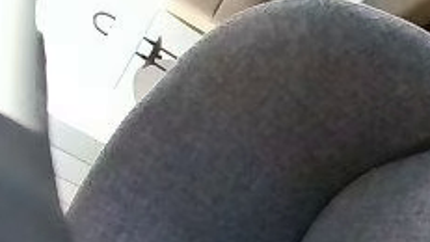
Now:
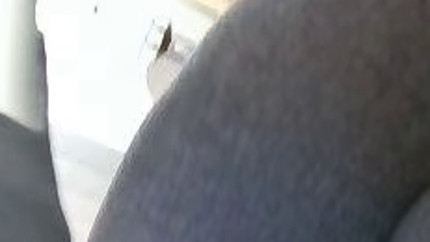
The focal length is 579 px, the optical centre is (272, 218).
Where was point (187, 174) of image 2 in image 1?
[152, 164]
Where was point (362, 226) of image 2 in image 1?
[285, 219]
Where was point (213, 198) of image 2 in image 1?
[170, 185]
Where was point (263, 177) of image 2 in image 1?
[211, 173]
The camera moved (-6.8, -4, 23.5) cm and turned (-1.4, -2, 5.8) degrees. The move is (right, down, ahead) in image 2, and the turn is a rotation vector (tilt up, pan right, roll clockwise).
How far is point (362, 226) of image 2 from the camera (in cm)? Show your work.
In image 1: (285, 219)
Lens distortion: small
Without the rotation = (285, 219) rotated by (1.4, 2, -5.8) degrees = (305, 203)
Shift in x = 305 - 362 = -57 px
Pixels from centre = 305 - 272 = 33 px
Depth = (focal length * move right - pixels from centre * move ahead) / shift = (579 * (-6.8) - 33 * 23.5) / (-57) = (-3937.2 - 775.5) / (-57) = -4712.7 / (-57) = 82.7 cm
